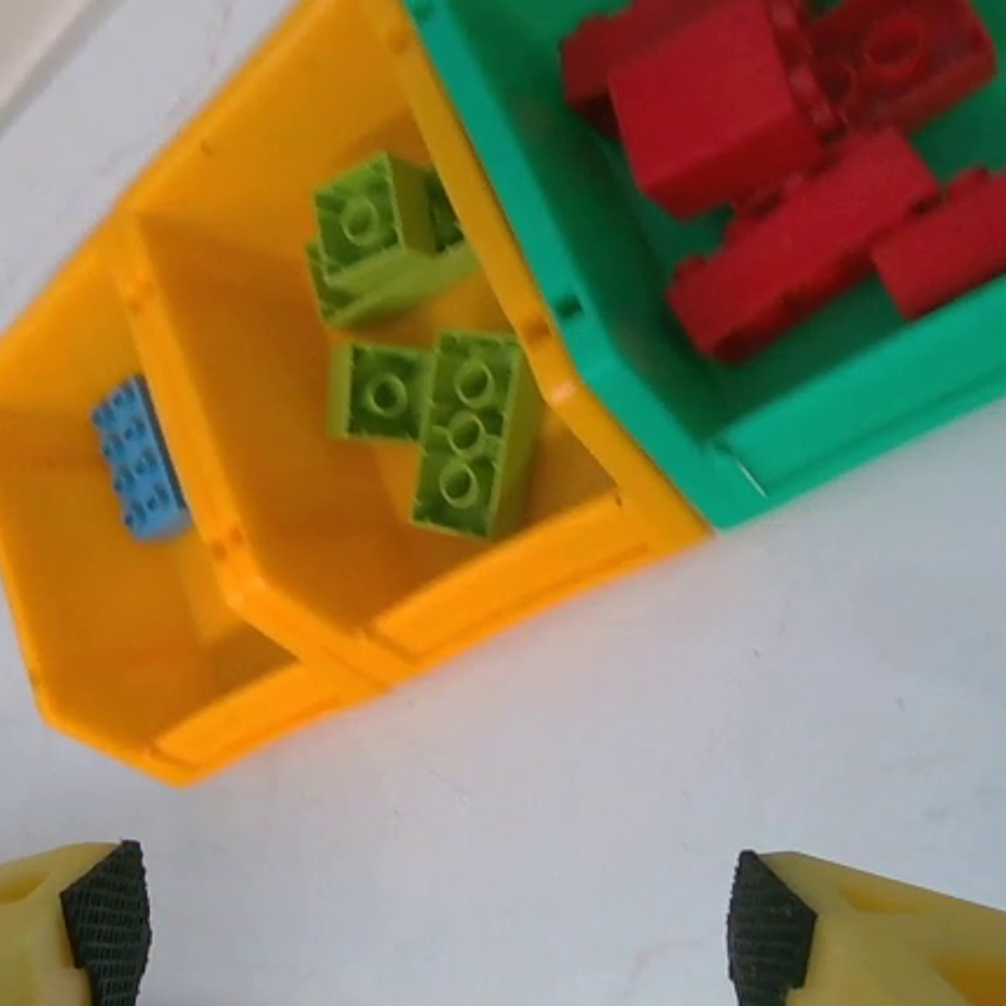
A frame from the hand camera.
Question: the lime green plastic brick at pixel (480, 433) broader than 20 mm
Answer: Yes

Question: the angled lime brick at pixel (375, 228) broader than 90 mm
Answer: No

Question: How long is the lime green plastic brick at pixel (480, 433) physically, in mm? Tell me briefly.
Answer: close to 63 mm

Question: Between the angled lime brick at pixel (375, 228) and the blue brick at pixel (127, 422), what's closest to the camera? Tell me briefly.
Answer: Going with the angled lime brick.

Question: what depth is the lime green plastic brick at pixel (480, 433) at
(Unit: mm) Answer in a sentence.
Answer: The lime green plastic brick at pixel (480, 433) sits about 289 mm away.

